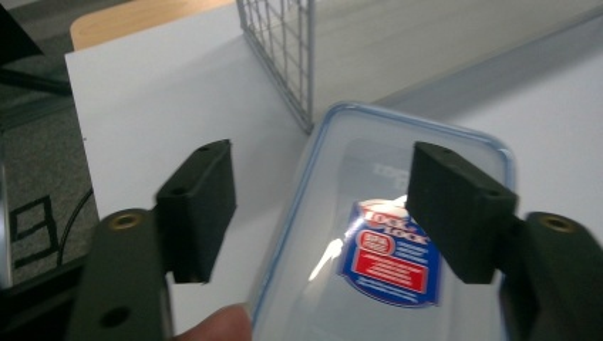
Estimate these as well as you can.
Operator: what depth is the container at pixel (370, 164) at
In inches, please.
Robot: Along the camera's viewing axis, the container at pixel (370, 164) is 7.4in out.
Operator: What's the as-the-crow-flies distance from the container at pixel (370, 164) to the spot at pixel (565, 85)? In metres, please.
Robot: Measured in 3D, the distance from the container at pixel (370, 164) to the spot at pixel (565, 85) is 0.259m.
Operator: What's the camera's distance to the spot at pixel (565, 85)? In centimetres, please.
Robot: From the viewpoint of this photo, the spot at pixel (565, 85) is 30.3cm away.
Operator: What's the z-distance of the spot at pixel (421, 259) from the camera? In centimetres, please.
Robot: From the lens, the spot at pixel (421, 259) is about 16.0cm away.
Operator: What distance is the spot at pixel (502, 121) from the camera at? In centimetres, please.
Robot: The spot at pixel (502, 121) sits 28.4cm from the camera.
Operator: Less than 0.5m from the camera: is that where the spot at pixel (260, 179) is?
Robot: yes
